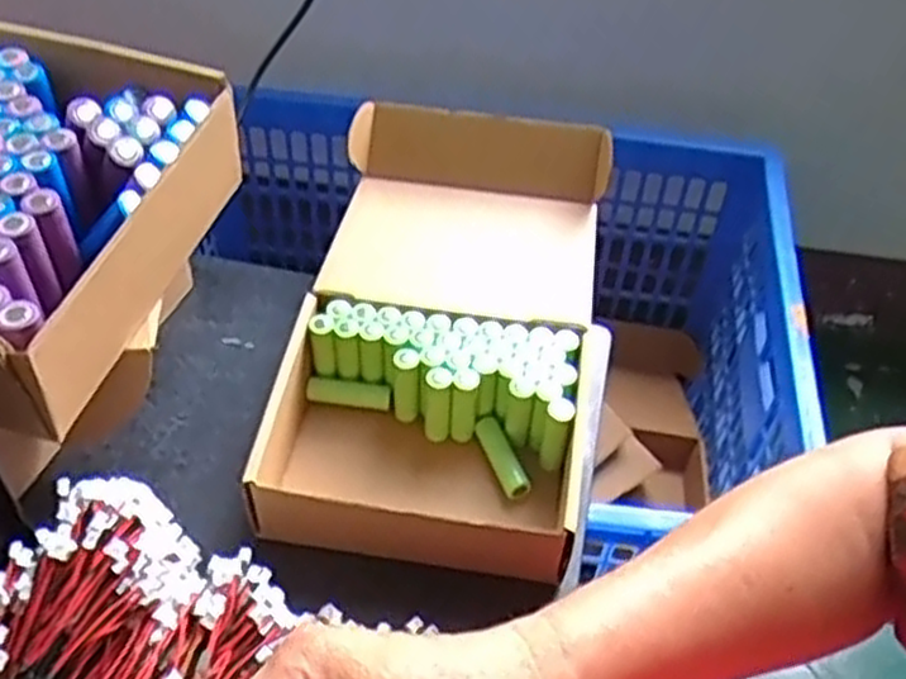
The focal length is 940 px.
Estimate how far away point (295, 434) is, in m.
0.53
